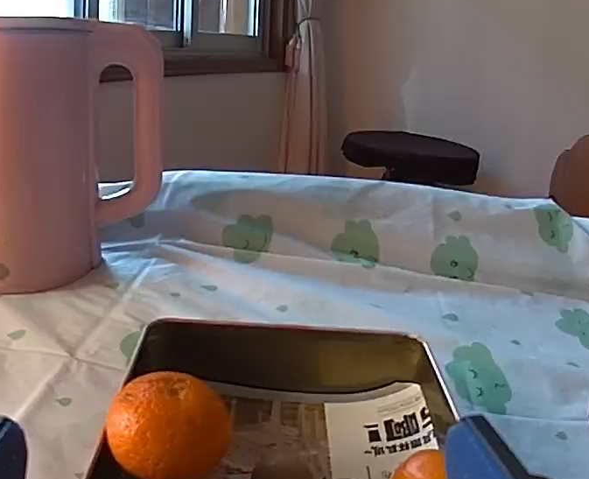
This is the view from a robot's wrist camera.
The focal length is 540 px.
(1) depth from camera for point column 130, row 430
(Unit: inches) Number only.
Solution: 6.8
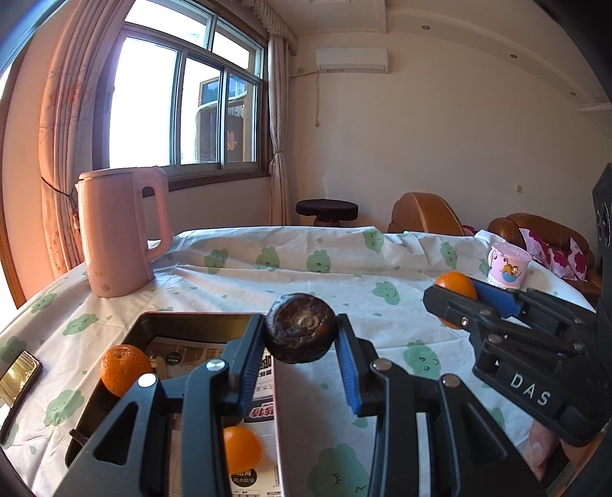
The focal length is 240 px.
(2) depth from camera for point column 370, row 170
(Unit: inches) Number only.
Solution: 90.6
